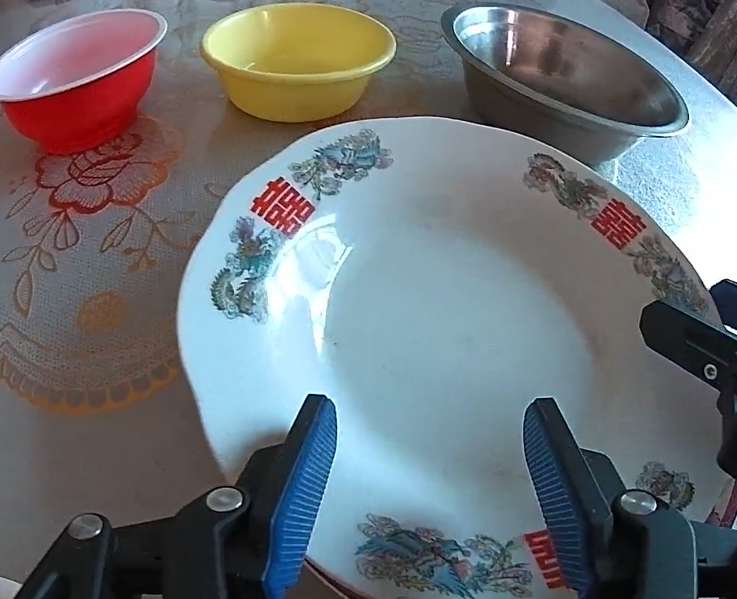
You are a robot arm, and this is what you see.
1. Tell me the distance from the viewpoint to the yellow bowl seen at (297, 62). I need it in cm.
29.8 centimetres
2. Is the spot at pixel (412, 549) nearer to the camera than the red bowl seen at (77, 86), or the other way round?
the spot at pixel (412, 549)
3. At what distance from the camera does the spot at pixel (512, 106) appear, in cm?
24.4 centimetres
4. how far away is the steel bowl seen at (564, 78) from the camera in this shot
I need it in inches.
12.2 inches
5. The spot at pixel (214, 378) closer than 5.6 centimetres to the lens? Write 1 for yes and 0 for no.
0
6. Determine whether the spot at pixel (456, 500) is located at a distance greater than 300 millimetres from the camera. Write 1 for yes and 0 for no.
0
